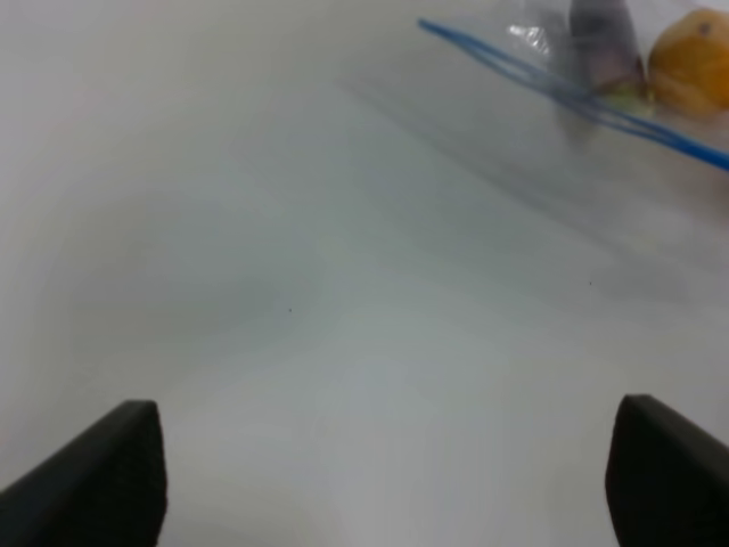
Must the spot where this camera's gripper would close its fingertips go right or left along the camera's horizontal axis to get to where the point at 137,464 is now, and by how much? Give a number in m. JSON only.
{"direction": "left", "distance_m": 0.040}

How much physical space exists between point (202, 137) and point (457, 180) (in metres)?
0.156

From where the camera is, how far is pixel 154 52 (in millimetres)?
462

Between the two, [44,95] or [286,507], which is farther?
[44,95]

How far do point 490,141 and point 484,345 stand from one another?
5.78 inches

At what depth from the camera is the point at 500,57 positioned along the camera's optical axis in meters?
0.483

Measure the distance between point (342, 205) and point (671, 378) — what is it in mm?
196

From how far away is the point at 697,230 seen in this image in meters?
0.407

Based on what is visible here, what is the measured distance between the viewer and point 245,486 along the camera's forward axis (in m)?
0.304

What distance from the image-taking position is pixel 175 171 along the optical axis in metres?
0.401

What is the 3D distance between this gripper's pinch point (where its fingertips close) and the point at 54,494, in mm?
56

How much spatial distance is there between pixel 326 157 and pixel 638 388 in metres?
0.215

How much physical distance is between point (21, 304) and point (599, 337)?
29.3 centimetres

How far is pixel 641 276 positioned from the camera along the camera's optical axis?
0.384 meters

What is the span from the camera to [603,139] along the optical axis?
0.444 meters

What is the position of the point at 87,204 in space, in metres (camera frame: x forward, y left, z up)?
(0.383, 0.156, 0.040)

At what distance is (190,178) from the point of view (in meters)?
0.399

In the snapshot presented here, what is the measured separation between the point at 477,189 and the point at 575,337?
0.107 m

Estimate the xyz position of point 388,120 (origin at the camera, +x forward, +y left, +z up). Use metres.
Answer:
(0.438, -0.012, 0.100)

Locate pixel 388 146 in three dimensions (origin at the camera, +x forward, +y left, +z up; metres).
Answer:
(0.425, -0.011, 0.081)

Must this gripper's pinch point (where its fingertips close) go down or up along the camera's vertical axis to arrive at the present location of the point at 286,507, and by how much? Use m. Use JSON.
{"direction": "down", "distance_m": 0.069}

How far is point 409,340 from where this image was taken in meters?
0.350

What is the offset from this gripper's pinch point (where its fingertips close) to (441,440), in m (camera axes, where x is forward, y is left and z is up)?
(0.198, -0.030, -0.046)
